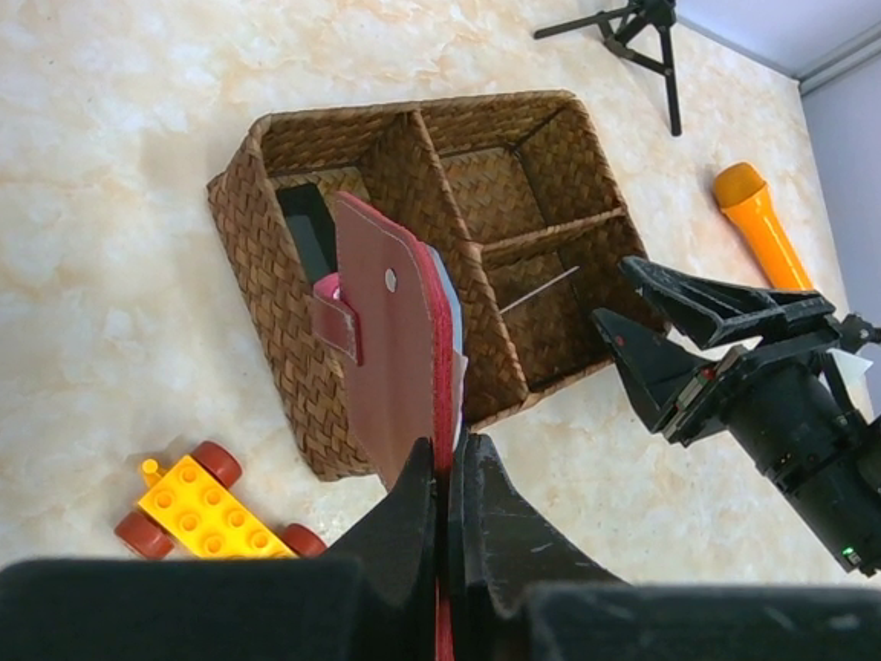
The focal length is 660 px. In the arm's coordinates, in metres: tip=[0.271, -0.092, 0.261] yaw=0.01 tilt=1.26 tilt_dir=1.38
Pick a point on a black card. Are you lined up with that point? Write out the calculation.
Black card: pixel (308, 227)
Where the gripper would land if lowered vertically: (218, 523)
Gap right in the image ≈ 0.038 m
Gap up in the image ≈ 0.185 m
Image right, in the arm's axes = (cos(yaw), sin(yaw)) = (cos(0.01), sin(0.01)) = (1.000, 0.010)
Image up, in the arm's axes = (-sin(yaw), cos(yaw)) = (-0.010, 1.000)
Move = gap right · image right + gap up · image up = 0.038 · (1.000, 0.010) + 0.185 · (-0.010, 1.000) = (0.036, 0.185) m
Target = tip + move = (0.271, -0.092) + (0.036, 0.185) = (0.307, 0.093) m
Distance to move = √(0.036² + 0.185²) = 0.188 m
Lined up (within 0.02 m)? 0.188 ≥ 0.02, so no
